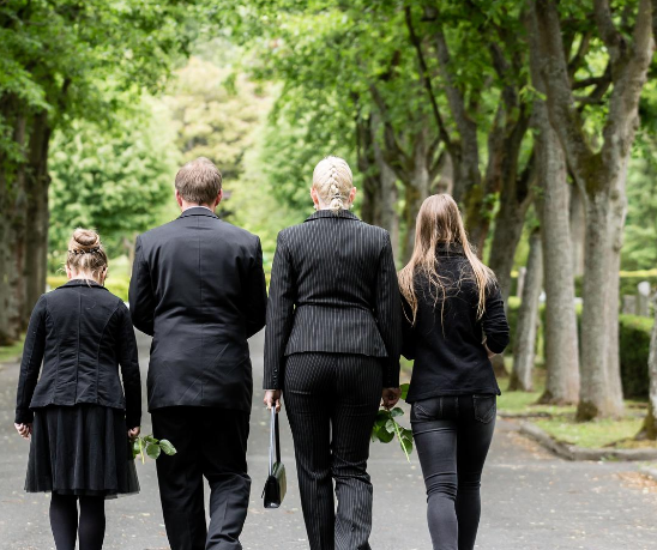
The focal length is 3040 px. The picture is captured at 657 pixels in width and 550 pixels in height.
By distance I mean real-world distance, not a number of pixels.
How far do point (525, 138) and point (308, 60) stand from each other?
4.76 meters

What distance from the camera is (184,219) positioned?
46.2ft

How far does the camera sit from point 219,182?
14.5 meters

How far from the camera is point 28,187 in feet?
259

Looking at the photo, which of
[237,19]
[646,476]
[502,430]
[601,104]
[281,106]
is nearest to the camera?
[646,476]

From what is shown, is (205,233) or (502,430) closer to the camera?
(205,233)

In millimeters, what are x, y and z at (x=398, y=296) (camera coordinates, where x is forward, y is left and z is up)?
(13716, -316, -97)

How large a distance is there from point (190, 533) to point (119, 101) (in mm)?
55745

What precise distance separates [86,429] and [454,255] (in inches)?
76.0

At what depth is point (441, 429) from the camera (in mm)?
13964

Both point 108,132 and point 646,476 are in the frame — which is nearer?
point 646,476

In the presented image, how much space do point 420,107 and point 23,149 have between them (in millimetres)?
11113

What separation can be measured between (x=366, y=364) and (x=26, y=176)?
62.4m

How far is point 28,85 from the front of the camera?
161ft

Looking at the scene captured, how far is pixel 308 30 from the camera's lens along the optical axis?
56786 mm

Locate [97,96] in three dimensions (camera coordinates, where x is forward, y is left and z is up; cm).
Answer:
(6773, 516, 399)

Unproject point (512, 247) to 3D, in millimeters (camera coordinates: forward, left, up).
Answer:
(49887, -3019, 453)

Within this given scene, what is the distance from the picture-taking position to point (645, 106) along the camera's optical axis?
4721 cm

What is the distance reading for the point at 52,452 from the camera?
13.8 metres

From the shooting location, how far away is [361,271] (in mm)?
13640

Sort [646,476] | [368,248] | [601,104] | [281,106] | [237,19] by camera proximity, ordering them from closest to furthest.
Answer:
[368,248], [646,476], [601,104], [237,19], [281,106]

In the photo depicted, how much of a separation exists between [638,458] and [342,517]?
1688cm

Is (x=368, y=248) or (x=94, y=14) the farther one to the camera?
(x=94, y=14)
